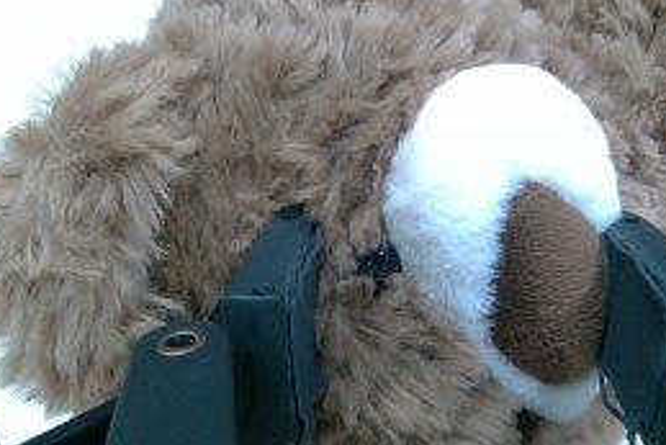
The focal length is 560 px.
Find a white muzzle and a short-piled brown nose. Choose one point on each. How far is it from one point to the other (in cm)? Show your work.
White muzzle: pixel (497, 214), depth ~ 9.4 cm
Short-piled brown nose: pixel (549, 286), depth ~ 9.2 cm
Difference across the image ~ 1.5 cm
Depth difference = 9.4 - 9.2 = 0.2 cm
Straight-line distance = sqrt(difference across the image**2 + depth difference**2) = sqrt(1.5**2 + 0.2**2) = 1.5 cm
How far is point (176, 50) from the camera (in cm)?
11.2
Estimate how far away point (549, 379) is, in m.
0.095
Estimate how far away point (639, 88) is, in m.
0.157
